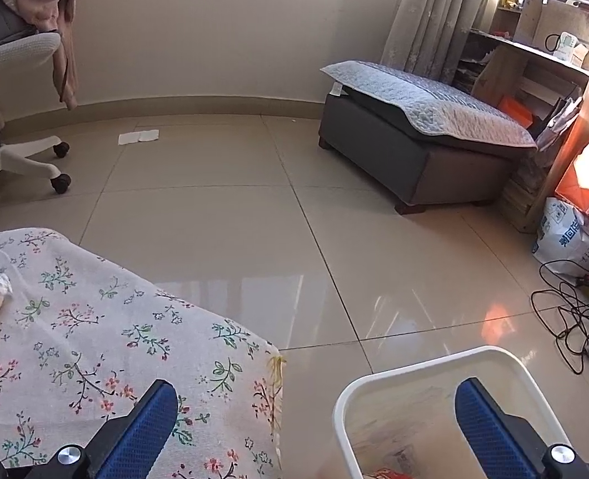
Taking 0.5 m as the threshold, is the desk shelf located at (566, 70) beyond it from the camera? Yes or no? yes
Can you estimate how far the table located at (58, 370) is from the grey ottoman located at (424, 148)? 0.942 m
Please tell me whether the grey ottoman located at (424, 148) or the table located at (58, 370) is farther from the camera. the grey ottoman
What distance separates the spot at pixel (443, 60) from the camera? 1.358 m
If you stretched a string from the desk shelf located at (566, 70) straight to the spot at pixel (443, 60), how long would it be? 0.600 m
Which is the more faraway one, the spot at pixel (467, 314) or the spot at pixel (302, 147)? the spot at pixel (302, 147)
